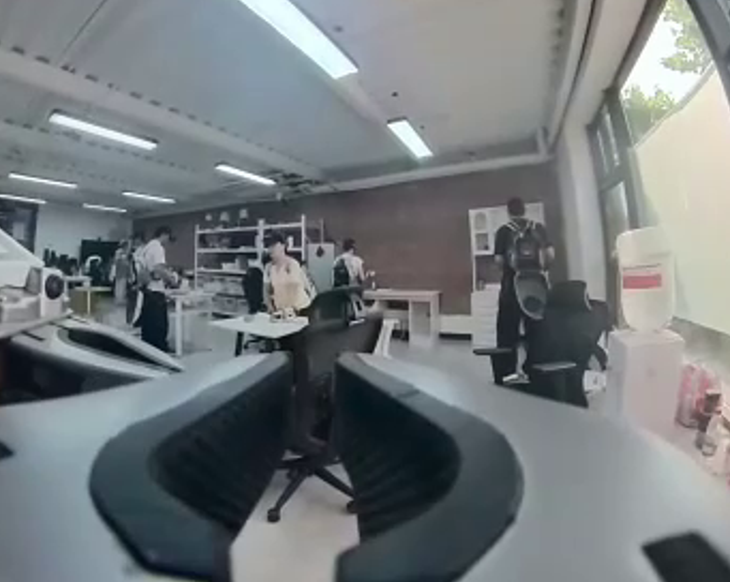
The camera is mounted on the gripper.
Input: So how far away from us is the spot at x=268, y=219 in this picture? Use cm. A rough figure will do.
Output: About 486 cm.
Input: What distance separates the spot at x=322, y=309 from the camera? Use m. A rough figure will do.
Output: About 1.46 m.
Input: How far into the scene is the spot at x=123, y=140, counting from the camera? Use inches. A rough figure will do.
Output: About 100 in.
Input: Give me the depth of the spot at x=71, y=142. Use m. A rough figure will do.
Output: About 2.84 m.
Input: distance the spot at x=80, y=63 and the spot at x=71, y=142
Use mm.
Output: About 1886 mm.
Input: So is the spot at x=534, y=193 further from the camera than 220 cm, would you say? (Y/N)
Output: Y.
